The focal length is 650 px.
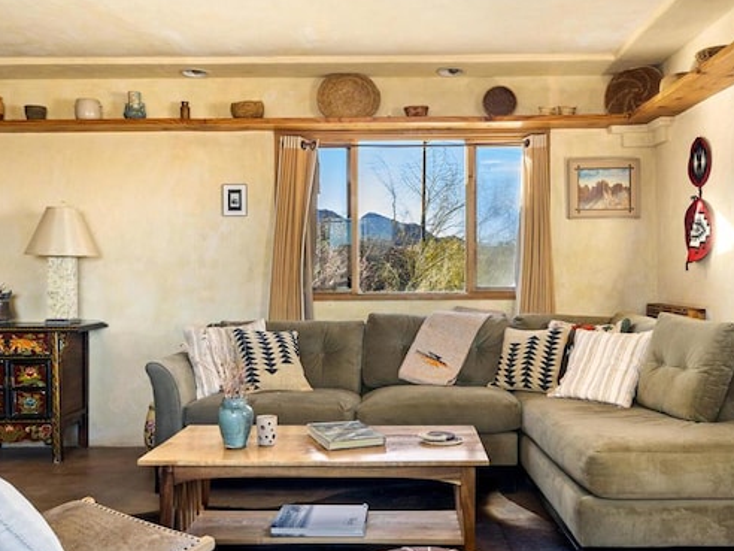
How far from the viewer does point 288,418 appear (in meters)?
3.35

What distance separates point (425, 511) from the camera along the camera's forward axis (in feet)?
9.18

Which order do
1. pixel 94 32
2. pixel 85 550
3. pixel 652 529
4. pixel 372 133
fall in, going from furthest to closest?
pixel 372 133
pixel 94 32
pixel 652 529
pixel 85 550

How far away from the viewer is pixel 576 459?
2.45 metres

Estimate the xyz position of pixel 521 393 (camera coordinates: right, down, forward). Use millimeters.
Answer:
(875, 668, 3654)

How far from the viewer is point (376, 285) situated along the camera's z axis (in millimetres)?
4700

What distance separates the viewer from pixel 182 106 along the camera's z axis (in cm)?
460

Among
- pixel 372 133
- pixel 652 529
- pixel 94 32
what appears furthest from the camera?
pixel 372 133

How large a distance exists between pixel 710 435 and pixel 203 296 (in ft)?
11.0

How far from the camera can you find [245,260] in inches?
183

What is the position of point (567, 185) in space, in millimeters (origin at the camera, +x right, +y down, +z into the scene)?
(1402, -624, 4522)

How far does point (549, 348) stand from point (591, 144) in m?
1.62

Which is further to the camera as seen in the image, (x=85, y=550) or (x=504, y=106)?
(x=504, y=106)

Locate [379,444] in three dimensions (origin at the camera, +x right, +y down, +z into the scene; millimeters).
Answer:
(51, 661, 2548)

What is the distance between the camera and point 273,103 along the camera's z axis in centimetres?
467

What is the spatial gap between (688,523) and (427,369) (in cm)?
179

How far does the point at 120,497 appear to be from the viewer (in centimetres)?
340

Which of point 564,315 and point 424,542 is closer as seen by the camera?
point 424,542

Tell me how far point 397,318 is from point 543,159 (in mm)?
1529

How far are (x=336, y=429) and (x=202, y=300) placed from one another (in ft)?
7.49

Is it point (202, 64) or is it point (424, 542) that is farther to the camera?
point (202, 64)

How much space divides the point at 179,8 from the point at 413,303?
7.69 feet

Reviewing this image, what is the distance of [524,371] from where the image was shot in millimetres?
3728
